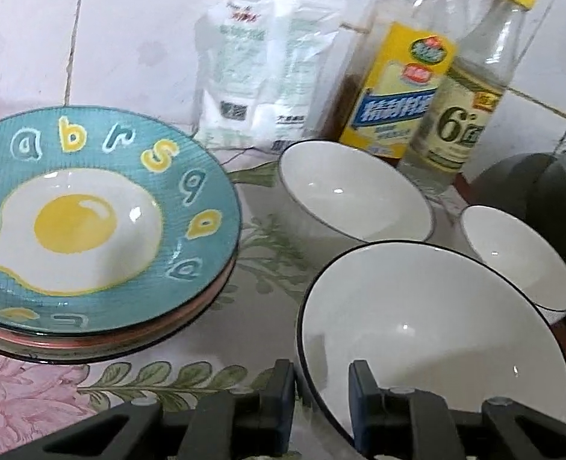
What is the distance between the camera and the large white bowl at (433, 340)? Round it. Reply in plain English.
0.21 metres.
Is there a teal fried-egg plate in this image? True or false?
True
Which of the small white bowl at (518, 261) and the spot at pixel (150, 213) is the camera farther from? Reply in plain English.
That would be the small white bowl at (518, 261).
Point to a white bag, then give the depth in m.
(265, 69), 0.37 metres
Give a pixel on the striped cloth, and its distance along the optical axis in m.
The camera can't see the striped cloth from here.
